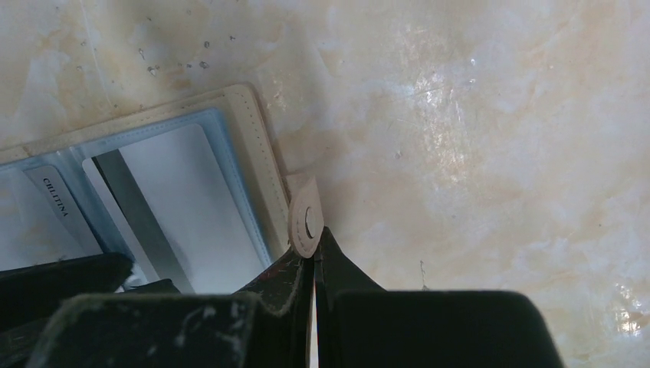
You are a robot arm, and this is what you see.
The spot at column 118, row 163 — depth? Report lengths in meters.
approximately 0.138 m

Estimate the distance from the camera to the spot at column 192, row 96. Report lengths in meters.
approximately 0.133 m

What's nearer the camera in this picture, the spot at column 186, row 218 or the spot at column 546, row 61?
the spot at column 546, row 61

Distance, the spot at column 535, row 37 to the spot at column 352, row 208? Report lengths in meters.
approximately 0.096 m

